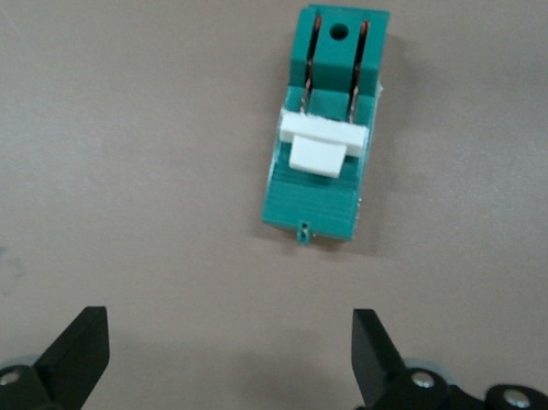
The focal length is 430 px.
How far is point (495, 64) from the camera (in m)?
0.227
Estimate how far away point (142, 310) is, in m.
0.230
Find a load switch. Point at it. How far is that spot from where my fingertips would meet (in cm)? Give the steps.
Where the fingertips would meet: at (229, 334), depth ~ 16.4 cm
Load switch: at (314, 199), depth ~ 19.8 cm
Ahead = object depth - fingertip depth = 19.8 - 16.4 = 3.4 cm
Right of the fingertips ~ 3.7 cm
Down from the fingertips ~ -5.0 cm
Straight-line distance = sqrt(ahead**2 + right**2 + down**2) = sqrt(3.4**2 + 3.7**2 + (-5.0)**2) = 7.1 cm
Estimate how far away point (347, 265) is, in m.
0.217
